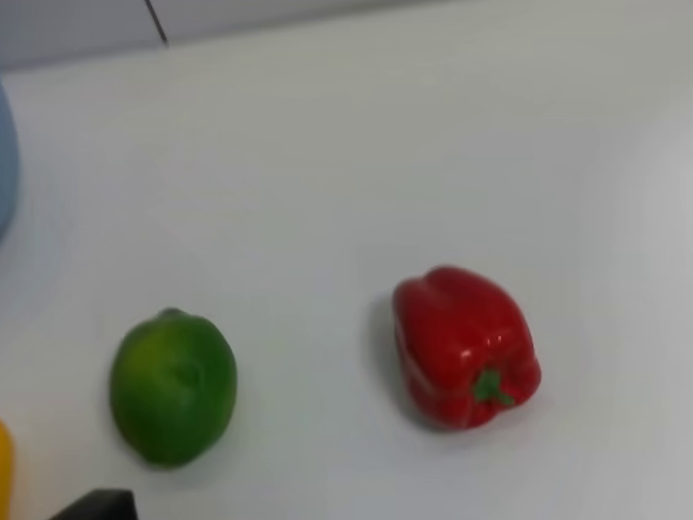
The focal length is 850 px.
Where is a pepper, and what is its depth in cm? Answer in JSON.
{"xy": [466, 348], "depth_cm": 43.3}
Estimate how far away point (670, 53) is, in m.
0.59
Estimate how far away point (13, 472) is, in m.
0.47
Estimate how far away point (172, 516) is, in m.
0.46
